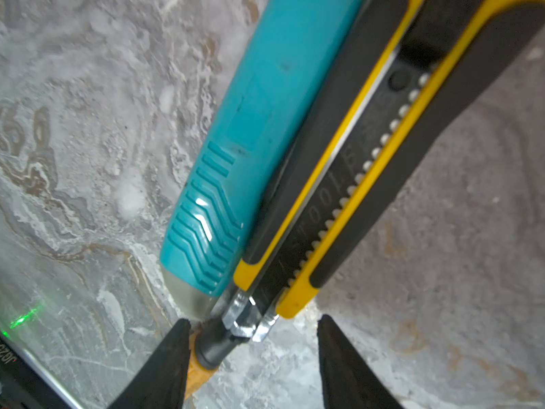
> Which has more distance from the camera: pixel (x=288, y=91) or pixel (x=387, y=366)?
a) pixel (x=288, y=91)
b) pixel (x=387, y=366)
b
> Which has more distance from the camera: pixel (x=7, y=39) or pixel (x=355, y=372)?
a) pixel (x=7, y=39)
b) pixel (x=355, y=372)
a
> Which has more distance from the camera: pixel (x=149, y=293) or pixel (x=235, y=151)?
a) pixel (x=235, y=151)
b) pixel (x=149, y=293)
b
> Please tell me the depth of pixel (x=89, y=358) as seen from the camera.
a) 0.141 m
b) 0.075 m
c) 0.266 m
a
